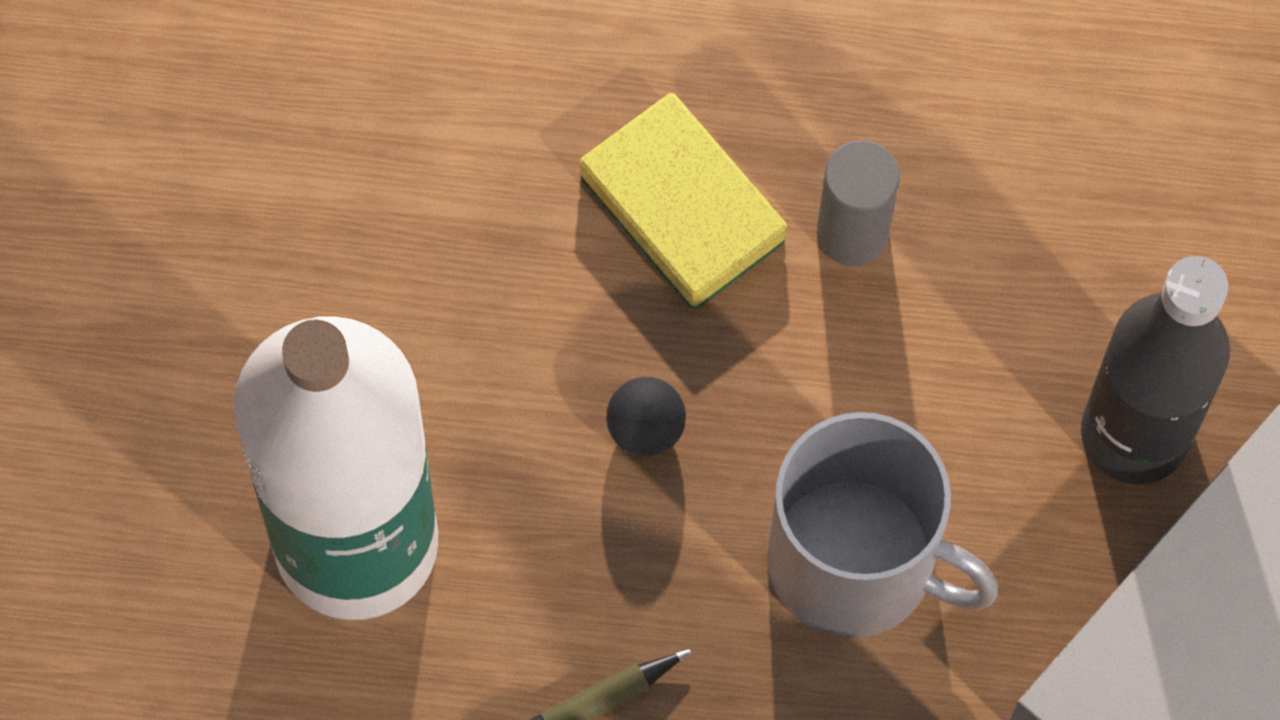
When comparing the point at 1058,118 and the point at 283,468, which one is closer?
the point at 283,468

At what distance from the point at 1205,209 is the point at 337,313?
48.0cm

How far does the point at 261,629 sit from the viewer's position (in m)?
2.07

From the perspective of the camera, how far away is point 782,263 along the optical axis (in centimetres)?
214.1

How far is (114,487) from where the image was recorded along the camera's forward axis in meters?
2.10

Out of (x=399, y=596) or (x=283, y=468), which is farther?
(x=399, y=596)

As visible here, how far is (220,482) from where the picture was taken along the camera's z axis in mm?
2098

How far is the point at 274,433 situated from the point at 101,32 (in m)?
0.43

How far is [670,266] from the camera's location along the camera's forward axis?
2113mm

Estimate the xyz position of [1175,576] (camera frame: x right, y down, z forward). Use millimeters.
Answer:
(278, 112, 2028)

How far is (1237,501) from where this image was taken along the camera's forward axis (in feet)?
6.70

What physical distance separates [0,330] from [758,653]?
1.468 feet

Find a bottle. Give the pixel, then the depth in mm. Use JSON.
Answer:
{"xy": [339, 465], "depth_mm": 1843}

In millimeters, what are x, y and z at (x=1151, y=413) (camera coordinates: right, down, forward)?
(260, 27, 1989)

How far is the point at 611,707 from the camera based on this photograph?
2.05m

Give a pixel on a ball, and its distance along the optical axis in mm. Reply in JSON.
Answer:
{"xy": [646, 416], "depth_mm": 2067}

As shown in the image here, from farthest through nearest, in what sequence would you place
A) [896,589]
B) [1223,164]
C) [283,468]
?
[1223,164]
[896,589]
[283,468]

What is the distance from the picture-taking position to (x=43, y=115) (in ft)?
7.10

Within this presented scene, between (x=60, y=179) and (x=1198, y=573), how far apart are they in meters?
0.66
